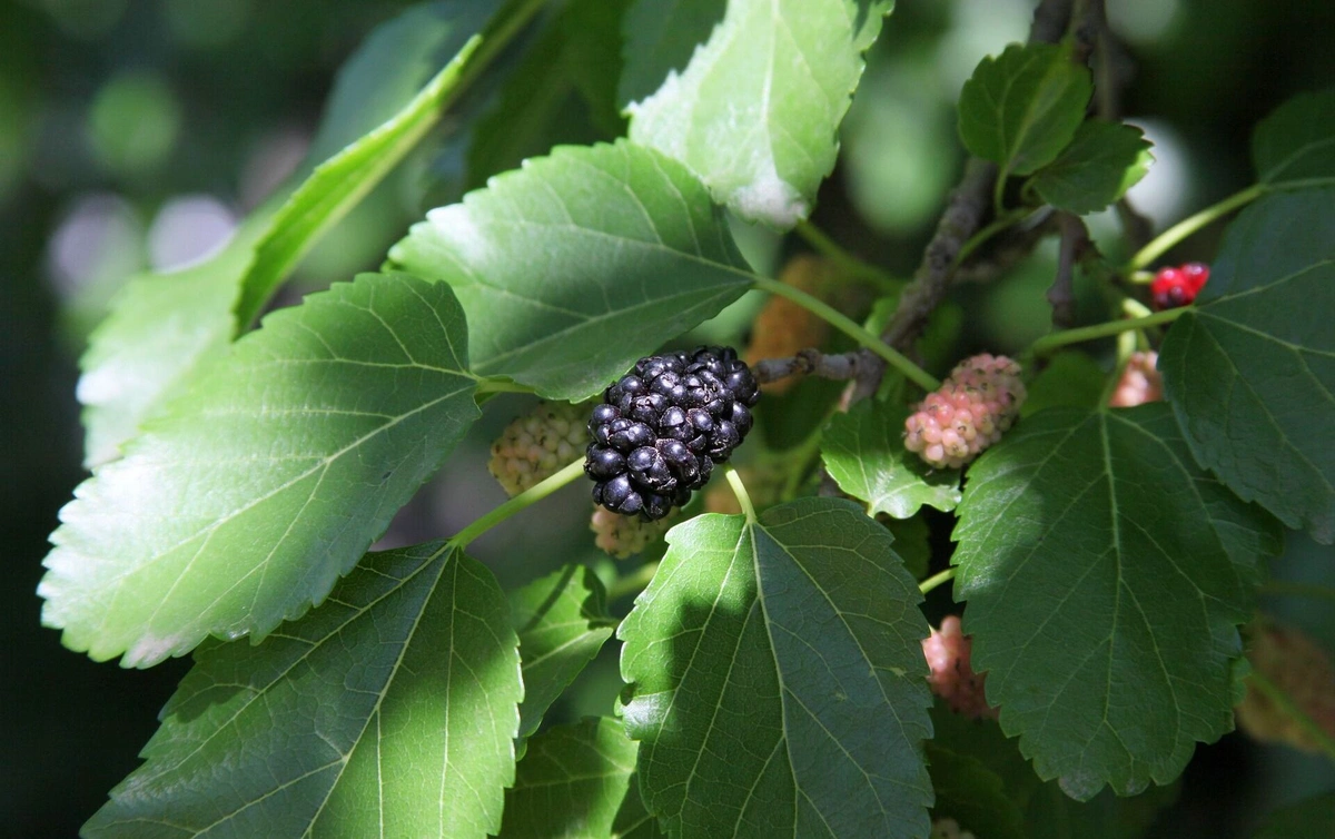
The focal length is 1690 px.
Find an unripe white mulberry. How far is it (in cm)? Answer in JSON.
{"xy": [966, 412], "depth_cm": 21.1}
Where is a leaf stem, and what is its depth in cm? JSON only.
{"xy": [850, 331], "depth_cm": 22.3}
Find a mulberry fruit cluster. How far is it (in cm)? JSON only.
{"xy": [668, 430], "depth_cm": 20.3}
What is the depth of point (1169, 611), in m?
0.20
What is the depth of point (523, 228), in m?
0.23
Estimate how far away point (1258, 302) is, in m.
0.21
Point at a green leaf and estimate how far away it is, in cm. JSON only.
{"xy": [266, 474], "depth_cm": 20.7}
